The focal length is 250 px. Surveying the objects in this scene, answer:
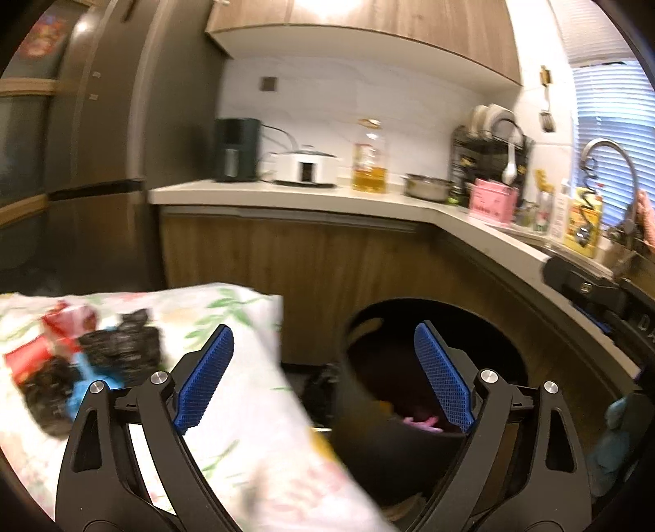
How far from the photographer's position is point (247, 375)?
0.887 feet

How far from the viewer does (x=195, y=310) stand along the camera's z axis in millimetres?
383

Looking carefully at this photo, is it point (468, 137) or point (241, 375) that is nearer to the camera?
point (241, 375)

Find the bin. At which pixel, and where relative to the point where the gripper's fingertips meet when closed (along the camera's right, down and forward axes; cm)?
[369,442], offset (4.0, 12.8, 4.7)

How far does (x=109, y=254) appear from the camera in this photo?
0.65 m

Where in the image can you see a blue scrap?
(82, 389)

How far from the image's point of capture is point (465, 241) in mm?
544

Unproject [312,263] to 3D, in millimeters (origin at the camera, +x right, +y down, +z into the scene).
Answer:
(-40, 8, 815)

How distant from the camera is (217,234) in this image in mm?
776

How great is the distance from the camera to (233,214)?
754 millimetres

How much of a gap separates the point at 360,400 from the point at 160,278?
0.93 meters

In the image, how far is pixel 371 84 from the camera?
1.07 meters

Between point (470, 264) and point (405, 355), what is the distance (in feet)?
1.15

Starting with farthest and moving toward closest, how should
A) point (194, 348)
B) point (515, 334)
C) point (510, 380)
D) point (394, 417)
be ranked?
point (515, 334) > point (194, 348) > point (510, 380) > point (394, 417)

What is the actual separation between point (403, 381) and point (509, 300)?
0.890ft

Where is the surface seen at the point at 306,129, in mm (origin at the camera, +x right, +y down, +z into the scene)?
(-93, -670, 1147)

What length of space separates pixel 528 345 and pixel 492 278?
0.596 feet

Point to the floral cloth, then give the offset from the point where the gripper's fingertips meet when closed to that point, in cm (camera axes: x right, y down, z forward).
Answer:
[246,430], offset (-7.6, 13.0, 6.3)

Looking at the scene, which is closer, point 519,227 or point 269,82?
point 519,227

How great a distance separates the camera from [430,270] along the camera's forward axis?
790mm
